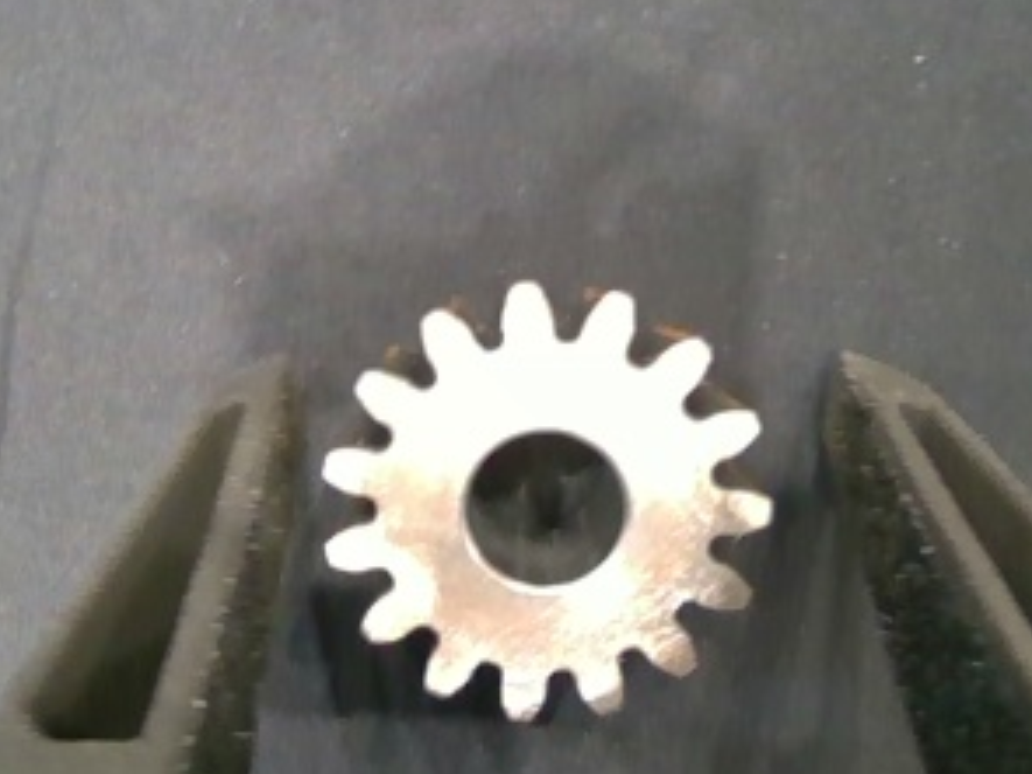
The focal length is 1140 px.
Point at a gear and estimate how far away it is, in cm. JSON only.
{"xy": [568, 481], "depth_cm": 12.5}
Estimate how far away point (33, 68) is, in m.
0.126
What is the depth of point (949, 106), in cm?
12.3
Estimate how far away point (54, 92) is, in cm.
12.6
